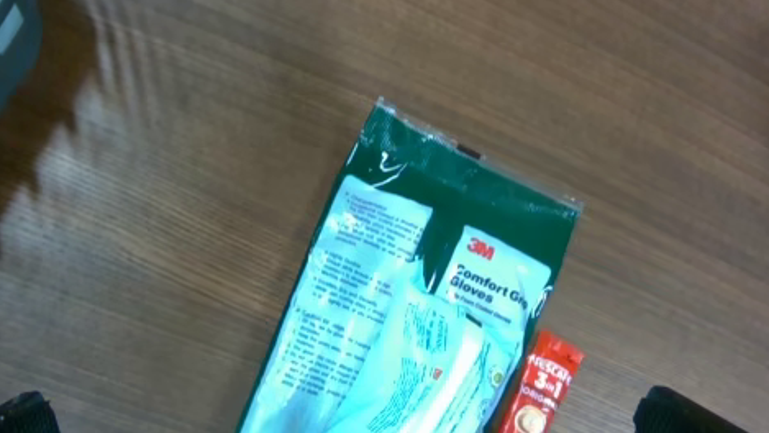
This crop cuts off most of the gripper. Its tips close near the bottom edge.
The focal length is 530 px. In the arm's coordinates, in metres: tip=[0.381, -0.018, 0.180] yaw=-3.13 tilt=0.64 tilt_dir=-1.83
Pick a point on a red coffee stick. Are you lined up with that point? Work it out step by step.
Red coffee stick: at (551, 363)
Going straight down, the gripper lands at: (286, 353)
Error right in the picture ≈ 0.151 m
Error up in the picture ≈ -0.007 m
Picture right, in the arm's axes = (cos(yaw), sin(yaw)) = (cos(-3.13), sin(-3.13)) = (-1.000, -0.012)
Picture up, in the arm's axes = (-sin(yaw), cos(yaw)) = (0.012, -1.000)
Move = error right × picture right + error up × picture up = 0.151 × (-1.000, -0.012) + (-0.007) × (0.012, -1.000) = (-0.151, 0.005) m
Goal = tip + move = (0.381, -0.018) + (-0.151, 0.005) = (0.230, -0.013) m
Distance to move = √((-0.151)² + 0.005²) = 0.151 m
Lined up (within 0.02 m)? 0.151 ≥ 0.02, so no
